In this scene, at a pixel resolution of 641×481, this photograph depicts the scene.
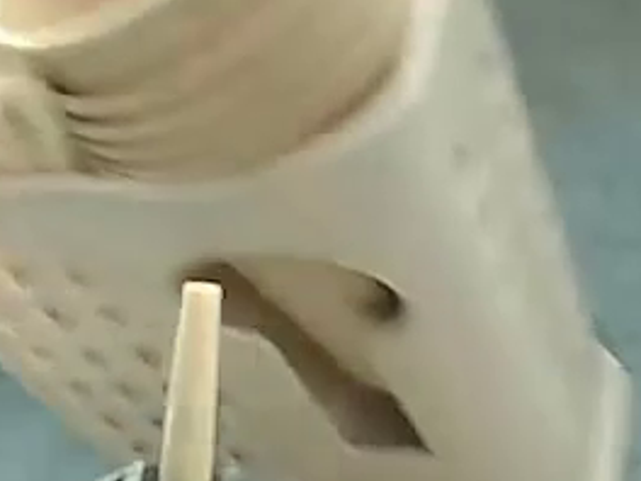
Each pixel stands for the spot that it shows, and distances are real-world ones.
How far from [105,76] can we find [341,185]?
0.04 m

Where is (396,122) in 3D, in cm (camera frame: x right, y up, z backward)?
(1.2, 1.9, -17.5)

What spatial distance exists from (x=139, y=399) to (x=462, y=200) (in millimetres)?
108

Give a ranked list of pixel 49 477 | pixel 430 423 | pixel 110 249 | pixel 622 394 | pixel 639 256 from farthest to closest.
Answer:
pixel 49 477 → pixel 639 256 → pixel 622 394 → pixel 430 423 → pixel 110 249

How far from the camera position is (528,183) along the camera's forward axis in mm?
239

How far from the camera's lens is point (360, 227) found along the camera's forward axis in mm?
188

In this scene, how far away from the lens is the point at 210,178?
0.610 ft

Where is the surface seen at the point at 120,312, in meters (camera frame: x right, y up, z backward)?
(-0.043, -0.015, -0.233)

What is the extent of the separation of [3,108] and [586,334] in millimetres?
165

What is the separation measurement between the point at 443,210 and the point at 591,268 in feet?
0.52

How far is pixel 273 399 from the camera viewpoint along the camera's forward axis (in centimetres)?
24.8

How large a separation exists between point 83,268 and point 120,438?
0.09 metres

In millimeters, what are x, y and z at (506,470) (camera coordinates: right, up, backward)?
(42, -52, -250)

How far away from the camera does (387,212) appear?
0.19 meters

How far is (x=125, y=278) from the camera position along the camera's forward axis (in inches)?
8.66

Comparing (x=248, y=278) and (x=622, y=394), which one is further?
(x=622, y=394)

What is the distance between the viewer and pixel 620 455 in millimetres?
293

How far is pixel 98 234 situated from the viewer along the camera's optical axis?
8.21 inches

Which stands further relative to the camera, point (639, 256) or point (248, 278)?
point (639, 256)

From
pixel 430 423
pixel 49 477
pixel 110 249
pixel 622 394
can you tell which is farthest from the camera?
pixel 49 477

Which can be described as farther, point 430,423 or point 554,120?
point 554,120

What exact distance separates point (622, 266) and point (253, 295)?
151mm

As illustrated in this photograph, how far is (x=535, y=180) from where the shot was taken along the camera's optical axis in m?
0.24
